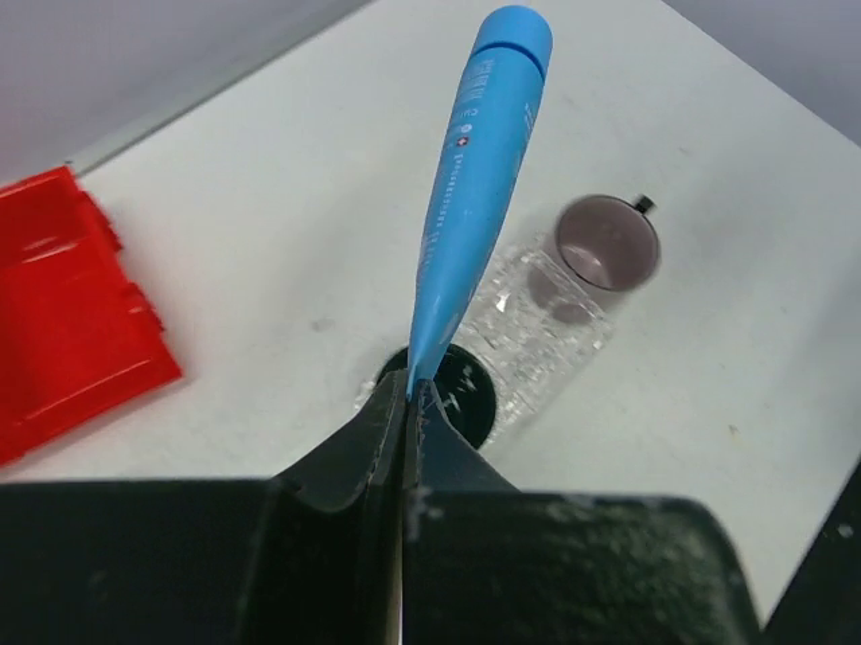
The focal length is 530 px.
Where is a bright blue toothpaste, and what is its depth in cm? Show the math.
Location: (501, 88)
Endpoints: (432, 193), (505, 212)
Apparent span = √((505 - 432)² + (212 - 193)²) = 75 px
Actual span ≈ 2.2 cm
Depth = focal length · actual span / apparent span = 530 · 2.2 / 75 = 15.5 cm
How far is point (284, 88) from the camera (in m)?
0.550
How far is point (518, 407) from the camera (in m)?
0.464
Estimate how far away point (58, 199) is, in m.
0.413
